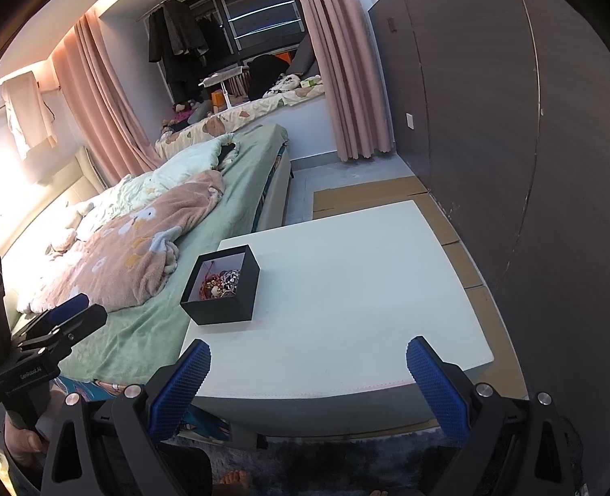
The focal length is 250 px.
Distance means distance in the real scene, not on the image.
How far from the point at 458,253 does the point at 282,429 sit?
93.3 centimetres

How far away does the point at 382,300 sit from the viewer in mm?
335

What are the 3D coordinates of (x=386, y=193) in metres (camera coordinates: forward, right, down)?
(1.402, 0.479, -0.327)

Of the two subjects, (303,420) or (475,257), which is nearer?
(303,420)

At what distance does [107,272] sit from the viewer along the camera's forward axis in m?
0.498

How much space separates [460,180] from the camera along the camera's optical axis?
0.863 metres

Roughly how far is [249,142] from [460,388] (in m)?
1.502

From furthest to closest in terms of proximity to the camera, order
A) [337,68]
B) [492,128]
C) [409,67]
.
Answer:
[337,68] → [409,67] → [492,128]

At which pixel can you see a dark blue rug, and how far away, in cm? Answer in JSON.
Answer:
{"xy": [328, 468], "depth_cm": 45.9}

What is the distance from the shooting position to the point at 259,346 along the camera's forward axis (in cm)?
33.1

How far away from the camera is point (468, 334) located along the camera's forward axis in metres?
0.247

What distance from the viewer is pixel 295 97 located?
1625 mm

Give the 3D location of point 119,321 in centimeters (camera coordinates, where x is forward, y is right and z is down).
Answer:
(45.8, -45.2, 16.7)

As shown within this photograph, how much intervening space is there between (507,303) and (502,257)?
155 mm

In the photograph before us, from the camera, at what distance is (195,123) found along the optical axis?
195.4 centimetres

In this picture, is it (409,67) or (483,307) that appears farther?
(409,67)

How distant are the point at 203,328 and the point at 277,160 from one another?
1244 millimetres

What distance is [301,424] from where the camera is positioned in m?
0.380
